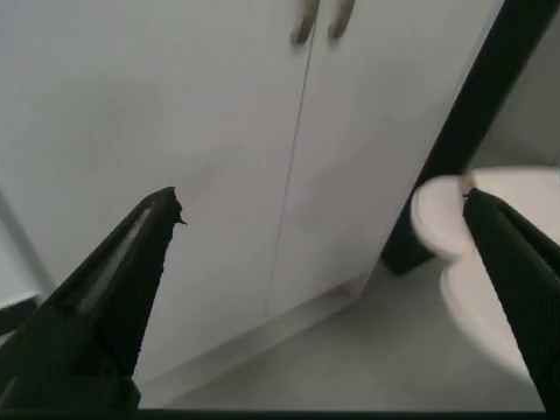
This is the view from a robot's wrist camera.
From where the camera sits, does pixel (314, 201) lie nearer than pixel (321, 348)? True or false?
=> True
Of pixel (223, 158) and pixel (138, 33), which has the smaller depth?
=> pixel (138, 33)
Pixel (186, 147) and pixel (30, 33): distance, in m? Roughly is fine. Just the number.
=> 0.11
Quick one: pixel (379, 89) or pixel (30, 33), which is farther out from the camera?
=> pixel (379, 89)
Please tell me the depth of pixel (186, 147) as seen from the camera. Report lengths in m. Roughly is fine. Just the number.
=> 0.26
